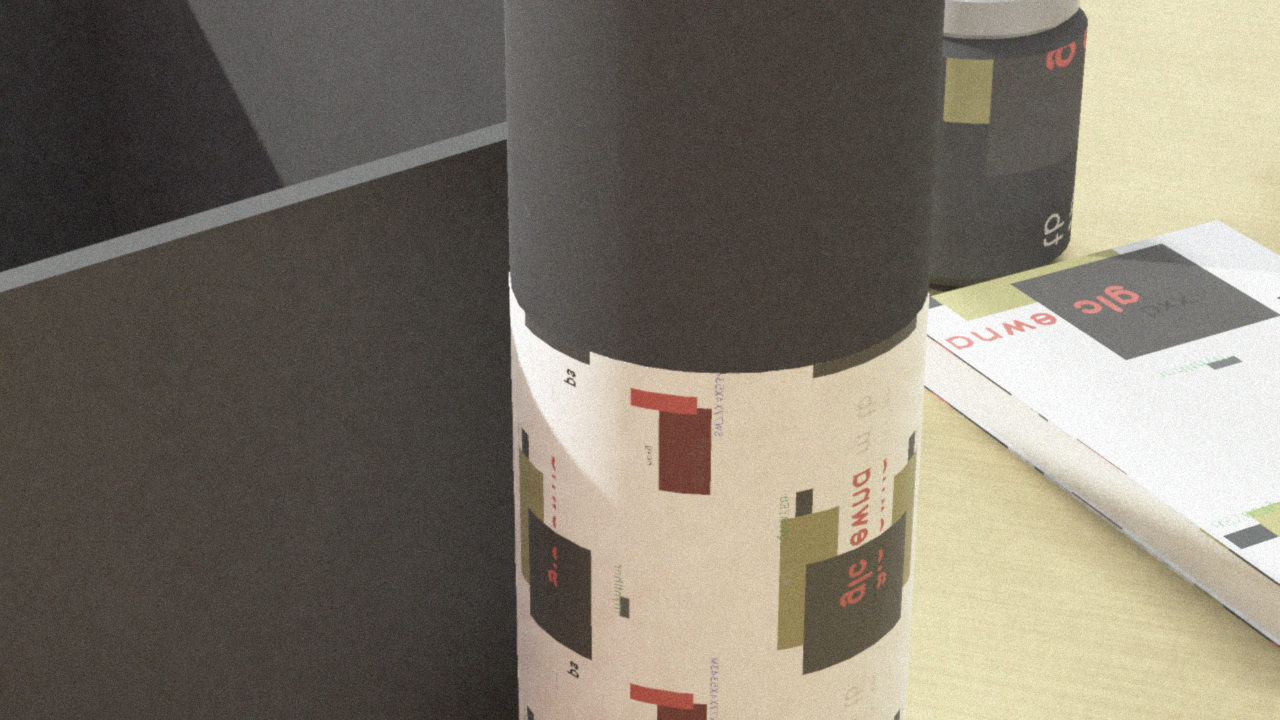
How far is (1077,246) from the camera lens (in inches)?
38.00

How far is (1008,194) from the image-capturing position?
3.010ft

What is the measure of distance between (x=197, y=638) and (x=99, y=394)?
6.9cm

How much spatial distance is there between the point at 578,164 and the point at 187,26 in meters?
0.321

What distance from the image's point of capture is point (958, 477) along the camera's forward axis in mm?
828

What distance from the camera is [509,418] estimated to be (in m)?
0.654

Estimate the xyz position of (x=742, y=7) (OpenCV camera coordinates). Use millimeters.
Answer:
(19, -65, 522)

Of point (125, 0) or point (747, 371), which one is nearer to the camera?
point (747, 371)

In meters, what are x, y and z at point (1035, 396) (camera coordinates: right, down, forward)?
(0.116, 0.011, 0.833)

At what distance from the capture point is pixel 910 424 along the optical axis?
592 millimetres

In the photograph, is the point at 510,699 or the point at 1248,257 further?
the point at 1248,257

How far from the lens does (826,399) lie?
566 mm

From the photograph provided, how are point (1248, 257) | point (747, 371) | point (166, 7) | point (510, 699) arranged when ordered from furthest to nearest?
point (1248, 257) → point (166, 7) → point (510, 699) → point (747, 371)

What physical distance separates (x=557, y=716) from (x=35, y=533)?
0.119 metres

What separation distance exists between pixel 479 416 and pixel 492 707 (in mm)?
81

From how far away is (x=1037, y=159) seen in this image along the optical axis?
0.916 metres

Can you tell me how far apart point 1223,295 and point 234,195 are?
12.14 inches

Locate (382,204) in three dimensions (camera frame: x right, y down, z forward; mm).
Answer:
(-55, -33, 606)

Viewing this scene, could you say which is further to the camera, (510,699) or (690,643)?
(510,699)

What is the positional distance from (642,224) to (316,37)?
0.846 feet

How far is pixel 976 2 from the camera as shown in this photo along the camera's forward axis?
0.888 meters

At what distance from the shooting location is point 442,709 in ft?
2.217

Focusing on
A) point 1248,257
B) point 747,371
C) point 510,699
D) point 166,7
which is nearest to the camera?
point 747,371
